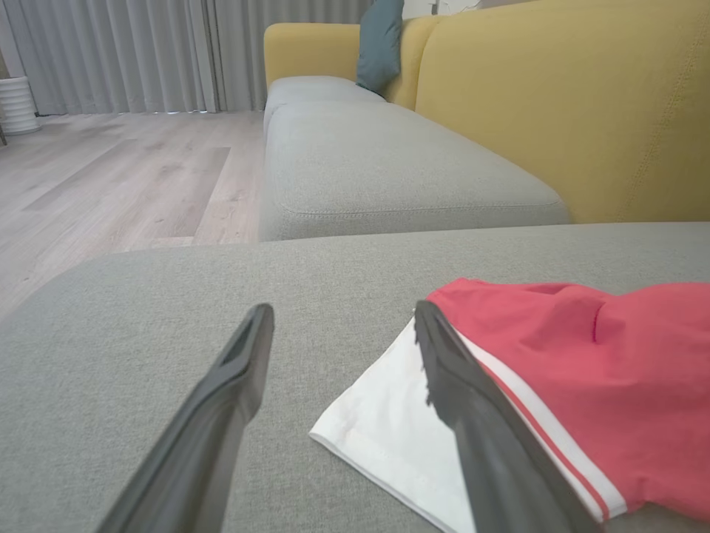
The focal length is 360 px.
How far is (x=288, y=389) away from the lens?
0.224 m

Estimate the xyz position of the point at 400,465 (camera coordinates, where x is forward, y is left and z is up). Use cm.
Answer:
(18.5, -2.4, -10.4)

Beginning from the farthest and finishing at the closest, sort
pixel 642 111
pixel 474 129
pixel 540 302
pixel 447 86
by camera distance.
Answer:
1. pixel 447 86
2. pixel 474 129
3. pixel 642 111
4. pixel 540 302

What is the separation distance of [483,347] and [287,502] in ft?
0.494

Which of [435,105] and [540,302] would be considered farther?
[435,105]

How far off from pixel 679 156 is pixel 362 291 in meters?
0.608

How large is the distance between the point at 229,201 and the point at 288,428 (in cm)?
143.0

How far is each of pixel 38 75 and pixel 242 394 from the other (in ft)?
14.099

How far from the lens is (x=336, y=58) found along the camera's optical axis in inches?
98.83

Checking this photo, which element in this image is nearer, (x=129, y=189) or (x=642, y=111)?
(x=642, y=111)

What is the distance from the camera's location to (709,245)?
428mm

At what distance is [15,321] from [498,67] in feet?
3.614

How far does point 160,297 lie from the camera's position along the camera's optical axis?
0.311 m

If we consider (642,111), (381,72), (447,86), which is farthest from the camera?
(381,72)

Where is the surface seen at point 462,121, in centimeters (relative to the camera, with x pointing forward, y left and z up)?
(115.0, -33.4, 45.0)

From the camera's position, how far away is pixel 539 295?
0.248m

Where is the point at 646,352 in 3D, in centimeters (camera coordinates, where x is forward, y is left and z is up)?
(19.8, -16.1, -4.8)

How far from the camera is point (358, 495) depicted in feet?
0.569

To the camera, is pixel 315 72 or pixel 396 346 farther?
pixel 315 72

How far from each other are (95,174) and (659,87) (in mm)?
2126

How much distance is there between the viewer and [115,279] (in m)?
0.344

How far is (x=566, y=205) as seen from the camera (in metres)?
0.731

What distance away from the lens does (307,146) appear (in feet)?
2.718
